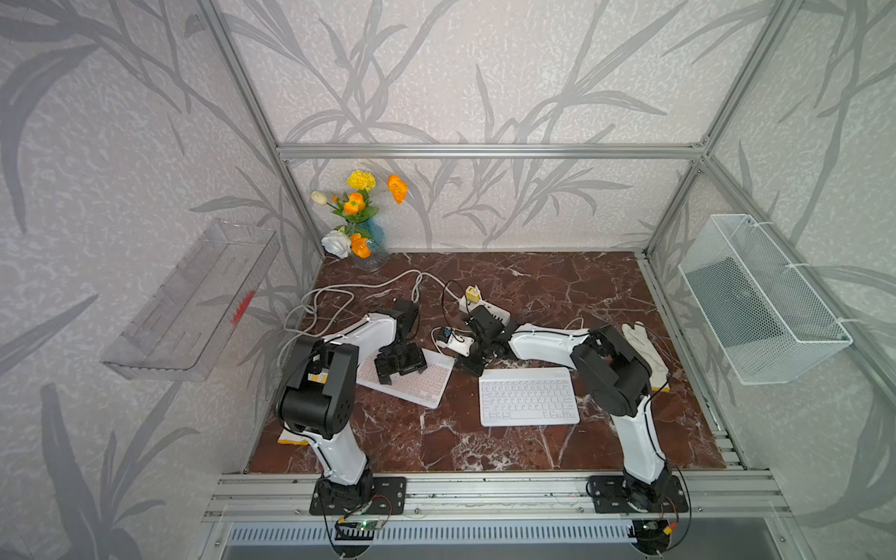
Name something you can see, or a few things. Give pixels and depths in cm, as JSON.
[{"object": "power strip white cord", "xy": [408, 271], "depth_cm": 116.3}, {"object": "white wire mesh basket", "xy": [779, 341], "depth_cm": 61.4}, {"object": "aluminium front rail", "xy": [715, 496], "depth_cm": 76.5}, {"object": "flower bouquet in vase", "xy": [360, 238], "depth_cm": 90.4}]
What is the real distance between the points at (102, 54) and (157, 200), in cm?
22.4
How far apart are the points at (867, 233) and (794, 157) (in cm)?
22.1
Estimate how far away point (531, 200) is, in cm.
111.8
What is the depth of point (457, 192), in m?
1.091
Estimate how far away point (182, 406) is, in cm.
68.3
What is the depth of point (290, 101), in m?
0.872
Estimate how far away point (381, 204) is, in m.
1.117
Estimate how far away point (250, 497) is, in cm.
76.6
